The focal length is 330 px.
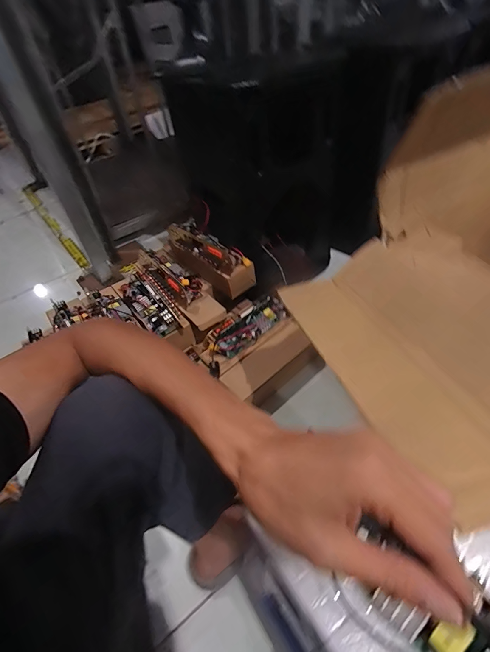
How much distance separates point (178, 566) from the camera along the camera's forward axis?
60.2 cm

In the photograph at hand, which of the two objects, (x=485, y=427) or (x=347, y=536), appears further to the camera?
(x=485, y=427)

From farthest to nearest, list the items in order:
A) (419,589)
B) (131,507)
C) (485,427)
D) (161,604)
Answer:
(161,604)
(485,427)
(131,507)
(419,589)

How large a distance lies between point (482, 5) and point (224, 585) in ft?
6.48

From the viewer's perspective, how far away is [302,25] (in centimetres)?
136.5

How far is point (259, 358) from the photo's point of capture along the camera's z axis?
32.87 inches

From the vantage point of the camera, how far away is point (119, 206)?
5.206 ft

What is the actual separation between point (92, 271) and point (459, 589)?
1.32 metres

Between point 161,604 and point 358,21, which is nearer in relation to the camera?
point 161,604

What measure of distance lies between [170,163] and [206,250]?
2.461 feet

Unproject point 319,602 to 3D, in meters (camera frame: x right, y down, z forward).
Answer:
(0.070, 0.258, 0.309)

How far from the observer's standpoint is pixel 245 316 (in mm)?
864

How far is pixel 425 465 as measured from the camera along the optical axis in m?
0.33

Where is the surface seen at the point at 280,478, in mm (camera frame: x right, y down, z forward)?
(19, 83, 180)

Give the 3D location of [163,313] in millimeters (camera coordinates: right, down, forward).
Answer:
(-195, -30, 794)

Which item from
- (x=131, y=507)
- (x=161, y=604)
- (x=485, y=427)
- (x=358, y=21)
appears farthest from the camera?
(x=358, y=21)

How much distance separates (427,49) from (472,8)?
0.73 m

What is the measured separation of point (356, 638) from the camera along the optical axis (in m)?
0.29

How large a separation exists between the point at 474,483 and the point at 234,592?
47.1cm

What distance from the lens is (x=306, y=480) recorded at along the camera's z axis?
0.17 metres

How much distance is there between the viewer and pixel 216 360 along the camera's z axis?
826 mm

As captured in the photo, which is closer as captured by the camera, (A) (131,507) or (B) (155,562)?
(A) (131,507)

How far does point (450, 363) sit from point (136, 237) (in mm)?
1278
